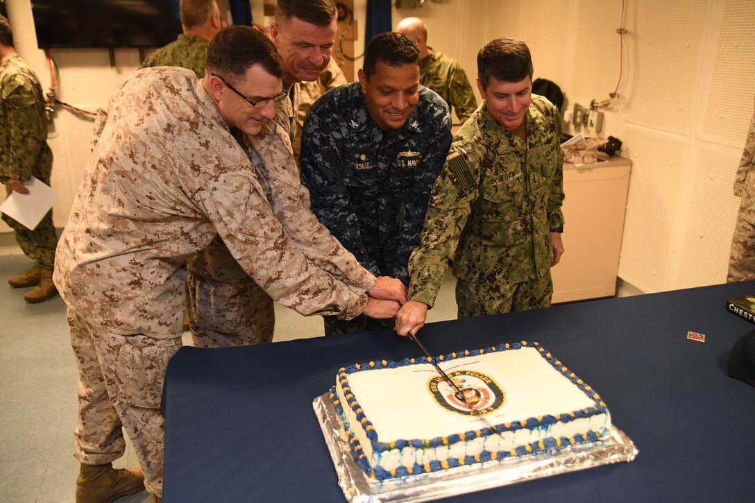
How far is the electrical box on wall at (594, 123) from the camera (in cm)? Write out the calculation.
Edge pixels: (595, 110), (595, 134)
Real size ≈ 15.4 cm
Size in pixels = 134 − 110 = 24 px
Focal length ≈ 590 px
Depth = focal length × real size / size in pixels = 590 × 15.4 / 24 = 378.6 cm
